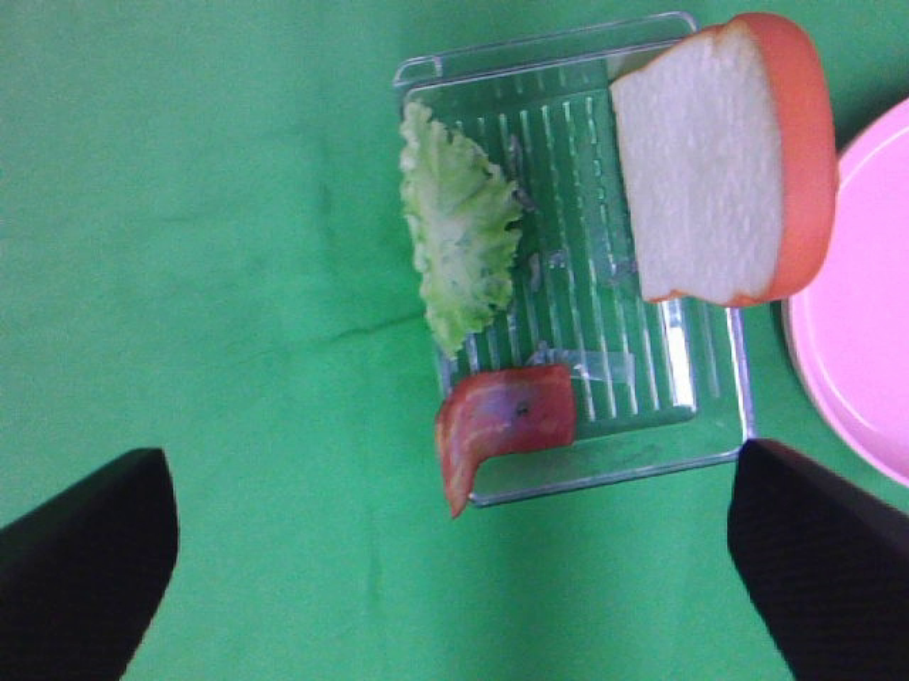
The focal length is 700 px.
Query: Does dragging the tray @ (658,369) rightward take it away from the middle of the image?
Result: yes
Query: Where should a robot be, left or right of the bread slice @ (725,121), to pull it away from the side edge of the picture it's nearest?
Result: left
